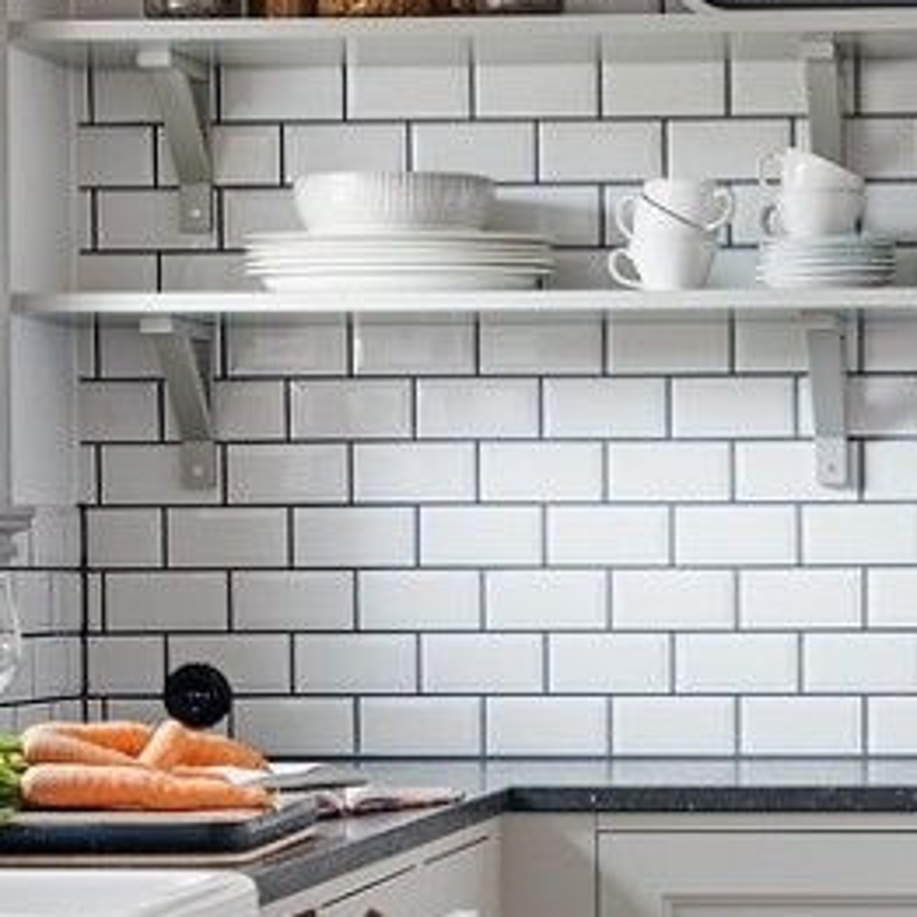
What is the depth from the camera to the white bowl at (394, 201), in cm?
395.3
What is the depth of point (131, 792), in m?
2.814
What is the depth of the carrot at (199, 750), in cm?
309.0
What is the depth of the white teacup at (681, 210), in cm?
397.1
